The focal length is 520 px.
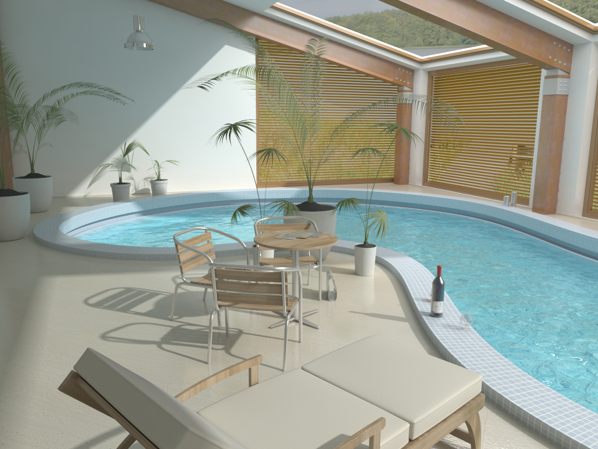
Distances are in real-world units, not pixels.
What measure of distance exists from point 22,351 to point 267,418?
2500 mm

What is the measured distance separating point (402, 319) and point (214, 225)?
19.3ft

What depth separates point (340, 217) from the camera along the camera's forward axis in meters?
10.7

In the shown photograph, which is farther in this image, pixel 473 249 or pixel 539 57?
pixel 539 57

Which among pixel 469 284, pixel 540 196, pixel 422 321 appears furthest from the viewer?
pixel 540 196

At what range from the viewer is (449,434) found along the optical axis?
2.83 metres

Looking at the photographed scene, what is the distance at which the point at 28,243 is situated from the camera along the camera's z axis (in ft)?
23.5

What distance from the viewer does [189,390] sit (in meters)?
2.24

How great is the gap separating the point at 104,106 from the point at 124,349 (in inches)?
351

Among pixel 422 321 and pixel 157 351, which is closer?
pixel 157 351

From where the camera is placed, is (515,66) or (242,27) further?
(242,27)

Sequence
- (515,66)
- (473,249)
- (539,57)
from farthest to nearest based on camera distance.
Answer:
(515,66) → (539,57) → (473,249)

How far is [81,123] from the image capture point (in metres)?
11.3

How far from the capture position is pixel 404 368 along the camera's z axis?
2.63 m

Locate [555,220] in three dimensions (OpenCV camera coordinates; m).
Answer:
(4.30, -0.06, 8.70)

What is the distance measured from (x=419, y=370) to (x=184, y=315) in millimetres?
2503

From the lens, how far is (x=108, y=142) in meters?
11.6

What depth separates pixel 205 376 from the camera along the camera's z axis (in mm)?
3460

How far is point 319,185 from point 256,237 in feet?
31.8

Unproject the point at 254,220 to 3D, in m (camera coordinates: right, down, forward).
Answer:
(-0.88, -0.08, 10.31)

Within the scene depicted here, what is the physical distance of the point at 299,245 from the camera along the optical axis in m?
4.08

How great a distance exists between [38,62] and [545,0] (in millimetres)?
9770

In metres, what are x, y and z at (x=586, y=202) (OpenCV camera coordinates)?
(5.25, -0.40, 9.46)
